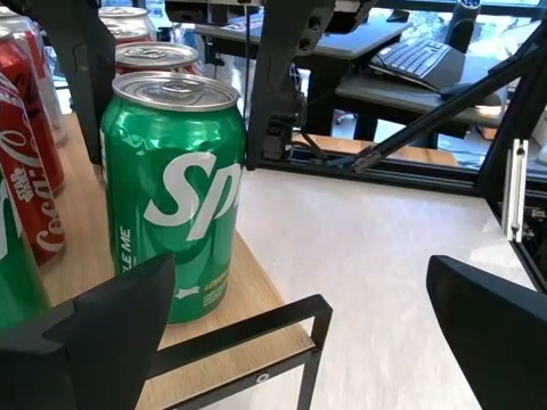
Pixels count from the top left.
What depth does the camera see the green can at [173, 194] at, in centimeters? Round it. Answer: 15 centimeters
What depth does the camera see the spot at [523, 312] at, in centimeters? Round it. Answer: 7 centimeters
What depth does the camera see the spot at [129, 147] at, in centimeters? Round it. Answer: 14 centimeters
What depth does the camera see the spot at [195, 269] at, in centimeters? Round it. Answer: 18 centimeters
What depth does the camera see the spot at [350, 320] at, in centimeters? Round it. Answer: 40 centimeters
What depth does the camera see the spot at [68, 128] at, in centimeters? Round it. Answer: 41 centimeters
